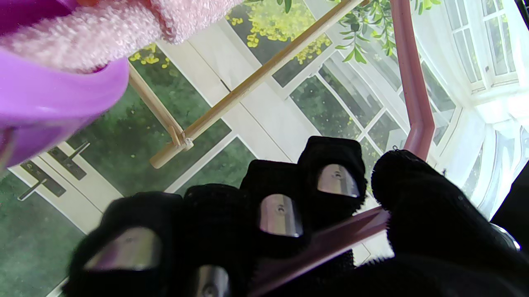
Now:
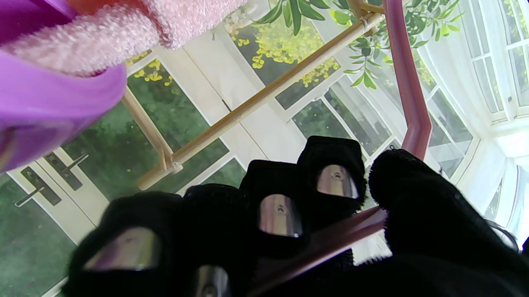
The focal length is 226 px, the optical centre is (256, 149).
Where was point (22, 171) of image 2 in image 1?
[22, 164]
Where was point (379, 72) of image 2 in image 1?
[368, 47]
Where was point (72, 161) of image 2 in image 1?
[74, 150]
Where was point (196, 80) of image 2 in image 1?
[193, 61]
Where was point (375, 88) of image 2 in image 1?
[365, 62]
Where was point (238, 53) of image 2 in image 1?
[232, 32]
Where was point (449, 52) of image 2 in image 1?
[432, 25]
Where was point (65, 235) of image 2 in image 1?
[73, 225]
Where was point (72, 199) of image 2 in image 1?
[77, 189]
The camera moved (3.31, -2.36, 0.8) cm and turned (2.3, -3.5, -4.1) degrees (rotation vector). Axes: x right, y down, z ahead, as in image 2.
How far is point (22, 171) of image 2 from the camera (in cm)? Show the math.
Match in image 1: (22, 164)
Lens distortion: small
Corrected for the turn = (22, 164) rotated by (-2.3, 3.5, 4.1) degrees = (48, 157)
Shift in x = 48 - 22 = 26 px
Pixels from centre = 48 - 256 = -208 px
Depth = (focal length · move right - pixels from centre · move ahead) / shift = (226 · 3.31 - (-208) · 0.8) / 26 = (748.06 - (-166.4)) / 26 = 914.46 / 26 = 35.2 cm
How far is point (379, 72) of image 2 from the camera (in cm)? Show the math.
Match in image 1: (368, 47)
Lens distortion: small
Corrected for the turn = (368, 47) rotated by (-2.3, 3.5, 4.1) degrees = (391, 63)
Shift in x = 391 - 379 = 12 px
Pixels from centre = 391 - 256 = 135 px
Depth = (focal length · move right - pixels from centre · move ahead) / shift = (226 · 3.31 - 135 · 0.8) / 12 = (748.06 - 108) / 12 = 640.06 / 12 = 53.3 cm
